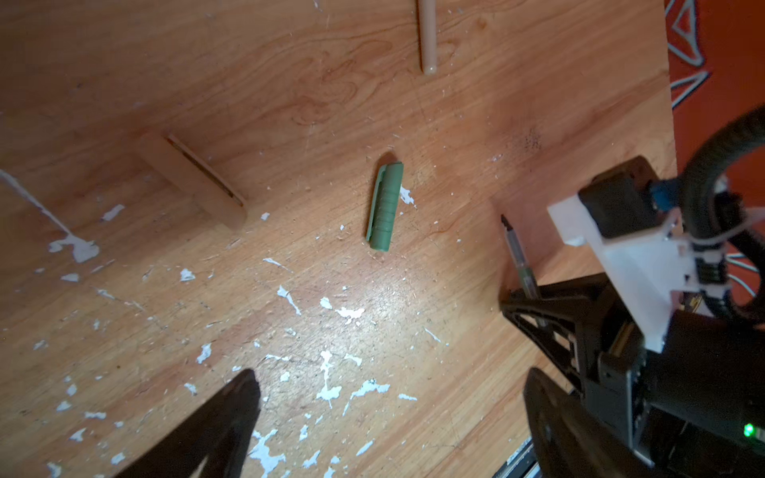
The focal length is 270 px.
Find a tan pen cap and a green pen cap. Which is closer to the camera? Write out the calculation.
Tan pen cap: at (195, 182), depth: about 14.2 cm
Green pen cap: at (386, 206), depth: about 18.1 cm
Compare the depths: 14.2 < 18.1
Closer to the camera: tan pen cap
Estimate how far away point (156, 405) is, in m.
0.15
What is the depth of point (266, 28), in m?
0.15
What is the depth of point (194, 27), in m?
0.14
